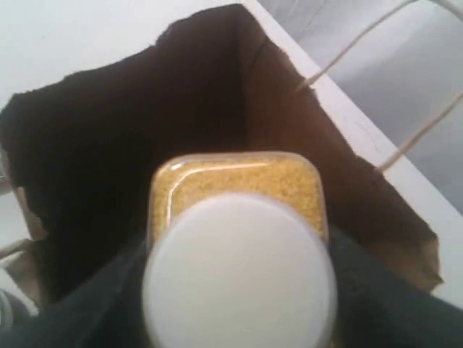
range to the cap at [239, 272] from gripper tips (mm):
49
